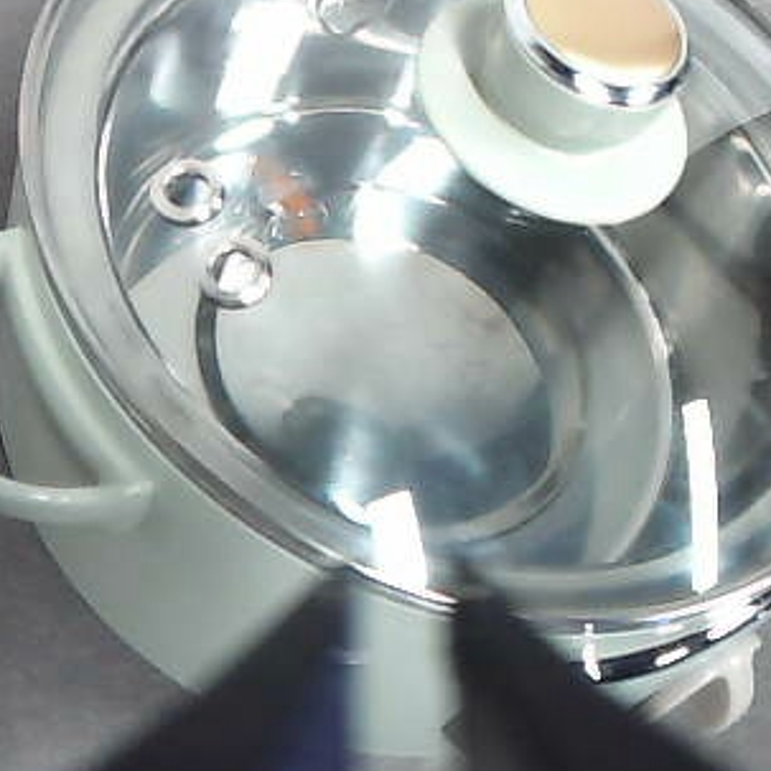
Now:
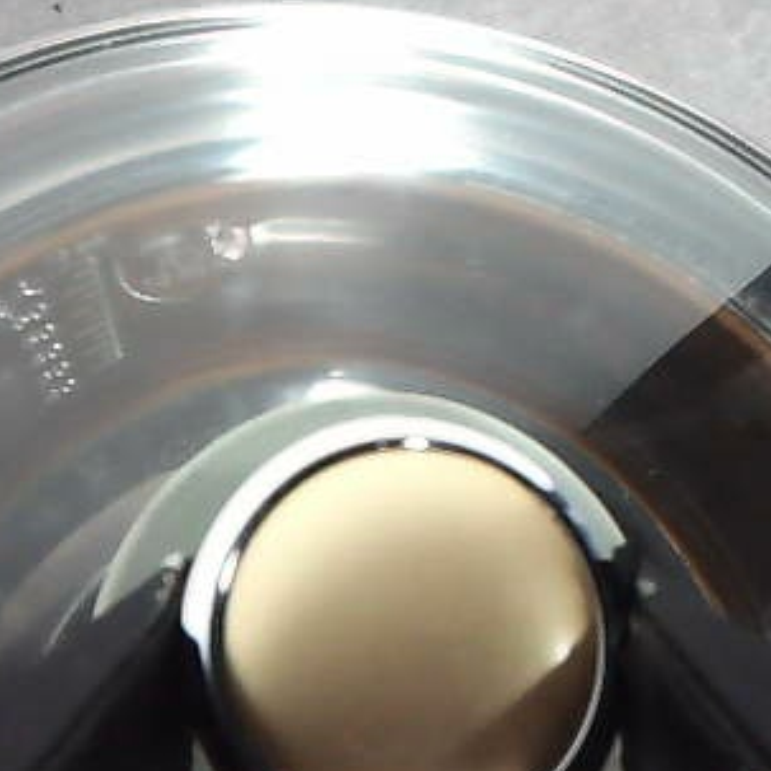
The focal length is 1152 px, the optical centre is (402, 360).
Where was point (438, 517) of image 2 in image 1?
out of view
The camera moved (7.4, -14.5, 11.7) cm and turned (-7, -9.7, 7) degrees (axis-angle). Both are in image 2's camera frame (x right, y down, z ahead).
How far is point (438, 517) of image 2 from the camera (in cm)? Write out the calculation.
Same point in image 1: out of view, so can't triangulate
Estimated depth: about 12.2 cm
